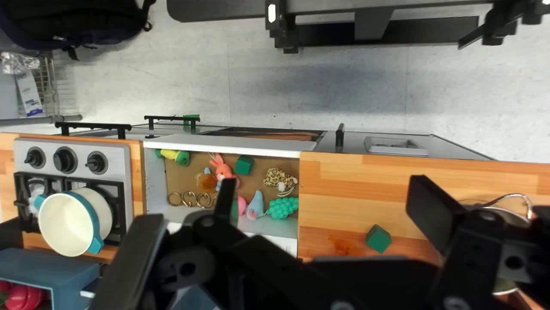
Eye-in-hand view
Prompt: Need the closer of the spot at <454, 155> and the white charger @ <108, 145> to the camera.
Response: No white charger visible.

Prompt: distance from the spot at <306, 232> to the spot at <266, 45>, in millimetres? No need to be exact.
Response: 752

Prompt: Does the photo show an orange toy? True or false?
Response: True.

